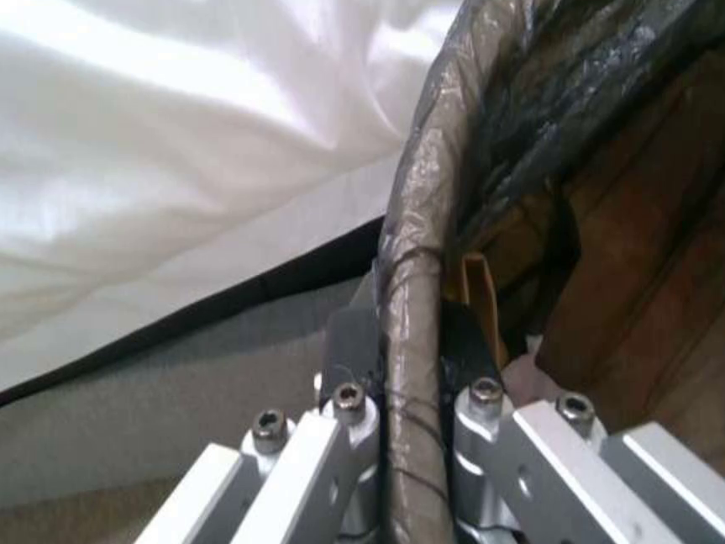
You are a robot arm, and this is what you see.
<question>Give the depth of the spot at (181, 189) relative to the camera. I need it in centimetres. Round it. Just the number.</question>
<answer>27</answer>
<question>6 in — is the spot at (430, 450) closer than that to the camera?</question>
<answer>yes</answer>
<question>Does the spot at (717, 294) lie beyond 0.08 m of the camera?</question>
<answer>yes</answer>
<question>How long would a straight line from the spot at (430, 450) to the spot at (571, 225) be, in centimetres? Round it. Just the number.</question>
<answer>14</answer>
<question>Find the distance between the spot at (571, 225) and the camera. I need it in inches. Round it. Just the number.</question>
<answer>8</answer>
